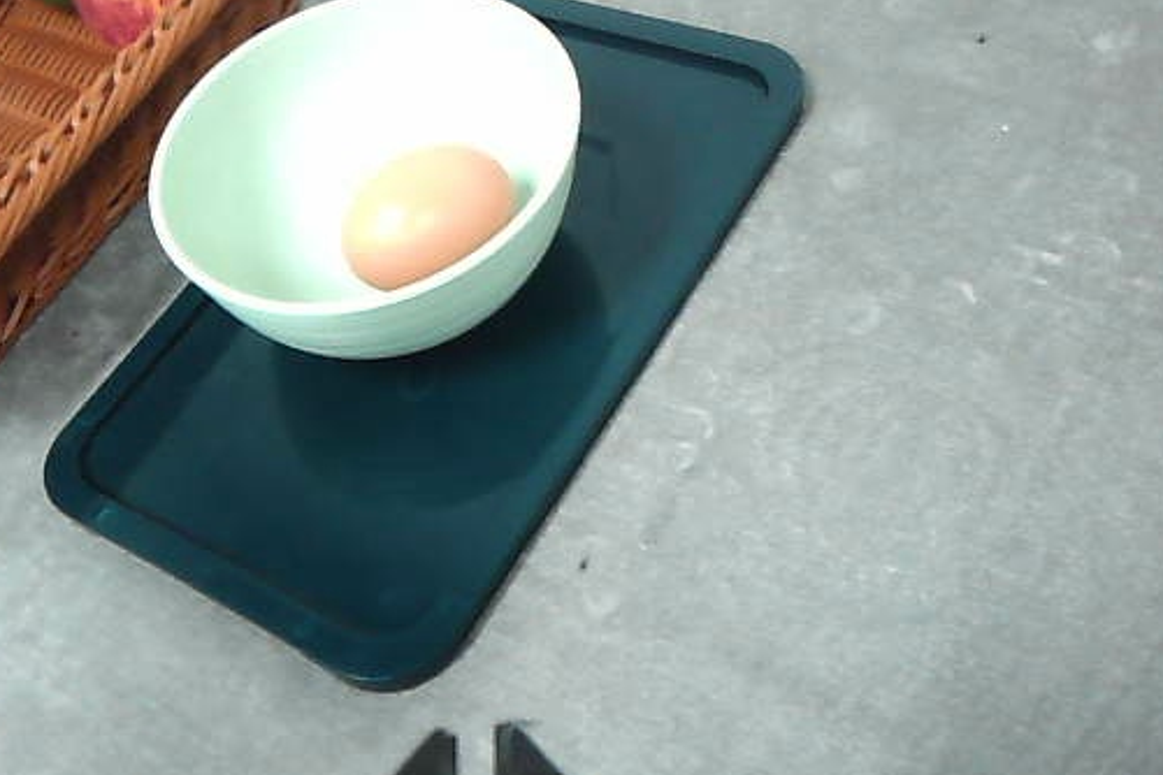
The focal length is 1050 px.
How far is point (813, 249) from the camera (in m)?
0.340
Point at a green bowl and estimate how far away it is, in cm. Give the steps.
Location: (270, 168)
Endpoints: (152, 172), (574, 172)
Size in the image = 574 - 152 = 422 px
Physical size ≈ 12.8 cm
Depth = focal length * physical size / size in the image = 1050 * 12.8 / 422 = 31.8 cm
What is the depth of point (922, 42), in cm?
37.2
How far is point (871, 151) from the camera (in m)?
0.354
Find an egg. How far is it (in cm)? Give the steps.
Location: (425, 216)
Endpoints: (349, 261), (498, 162)
Size in the image = sqrt((498 - 349)^2 + (261 - 162)^2) = 179 px
Physical size ≈ 5.6 cm
Depth = focal length * physical size / size in the image = 1050 * 5.6 / 179 = 32.8 cm
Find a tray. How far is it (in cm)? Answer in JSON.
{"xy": [407, 513], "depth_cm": 31.9}
